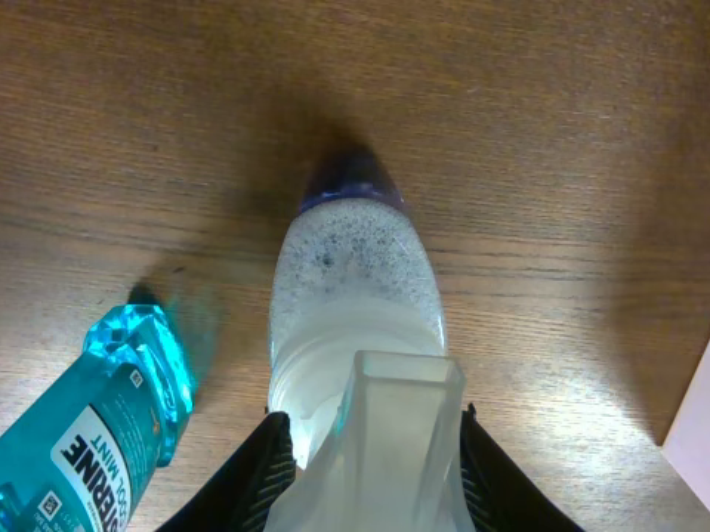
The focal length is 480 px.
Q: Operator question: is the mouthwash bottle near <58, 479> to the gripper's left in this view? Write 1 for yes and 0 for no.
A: 1
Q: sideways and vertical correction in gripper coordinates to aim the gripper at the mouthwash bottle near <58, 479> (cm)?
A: left by 9; down by 5
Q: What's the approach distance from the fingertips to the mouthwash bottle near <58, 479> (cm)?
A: 3
